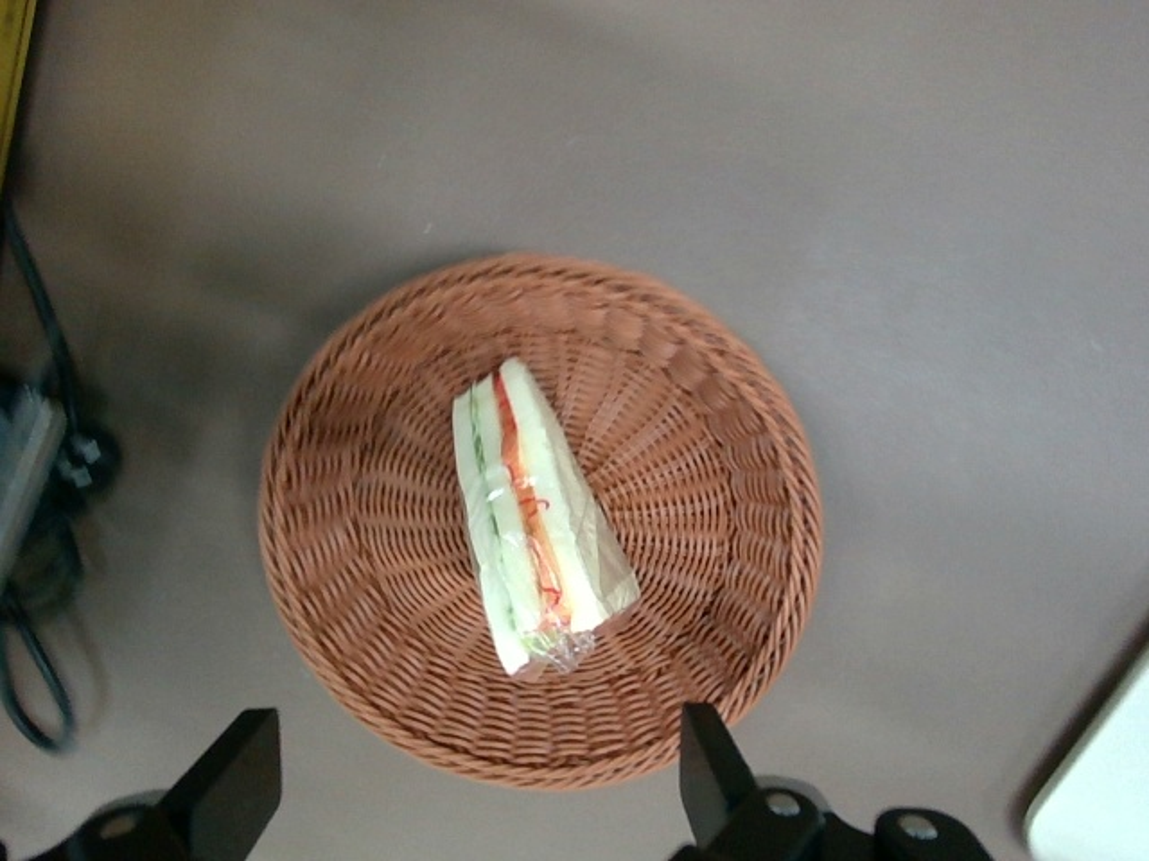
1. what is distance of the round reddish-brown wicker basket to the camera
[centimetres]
roughly 38.9 cm
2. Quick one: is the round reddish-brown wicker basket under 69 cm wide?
yes
